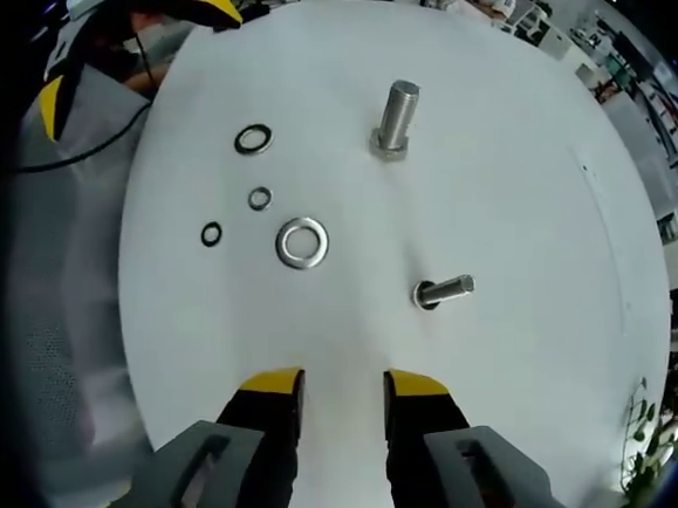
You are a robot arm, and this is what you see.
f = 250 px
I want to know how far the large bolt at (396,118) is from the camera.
Approximately 14.6cm.
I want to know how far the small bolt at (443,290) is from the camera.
Approximately 12.5cm.
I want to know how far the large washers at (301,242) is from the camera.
Approximately 16.4cm.
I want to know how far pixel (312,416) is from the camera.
Approximately 13.5cm.
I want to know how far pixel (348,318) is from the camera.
Approximately 15.3cm.
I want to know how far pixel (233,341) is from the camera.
Approximately 14.5cm.
